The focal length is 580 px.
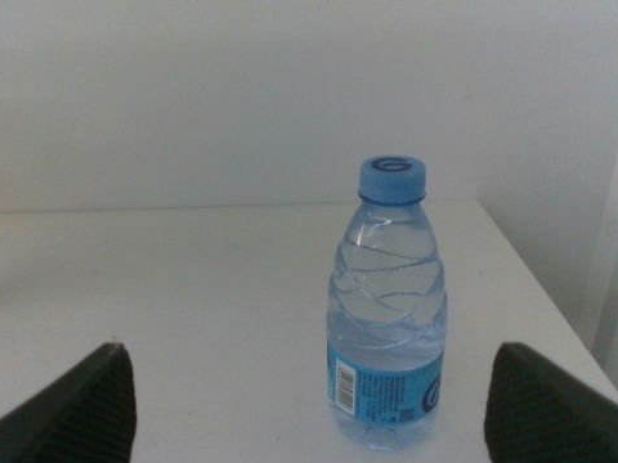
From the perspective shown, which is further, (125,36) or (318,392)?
(125,36)

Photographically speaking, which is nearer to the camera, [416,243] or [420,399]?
[416,243]

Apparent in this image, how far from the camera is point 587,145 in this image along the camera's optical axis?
62.0 centimetres

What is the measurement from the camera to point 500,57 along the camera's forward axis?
577 mm

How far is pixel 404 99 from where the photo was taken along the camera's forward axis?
595 millimetres

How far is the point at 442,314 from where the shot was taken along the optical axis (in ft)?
0.978

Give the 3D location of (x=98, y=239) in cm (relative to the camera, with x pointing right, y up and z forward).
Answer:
(-20.9, -0.8, 57.2)

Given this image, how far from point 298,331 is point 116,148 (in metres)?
0.314

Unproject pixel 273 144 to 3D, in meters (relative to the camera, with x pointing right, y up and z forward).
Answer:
(-0.038, 0.092, 0.617)

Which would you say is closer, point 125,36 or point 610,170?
point 125,36

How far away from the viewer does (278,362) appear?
402mm

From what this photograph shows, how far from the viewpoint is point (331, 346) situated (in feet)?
1.023

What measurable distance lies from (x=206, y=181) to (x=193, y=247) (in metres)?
0.106

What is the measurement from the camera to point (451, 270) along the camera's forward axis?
507mm

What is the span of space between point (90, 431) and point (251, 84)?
1.722ft

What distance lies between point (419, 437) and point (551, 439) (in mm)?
246

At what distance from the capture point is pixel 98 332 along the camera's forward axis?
17.01 inches
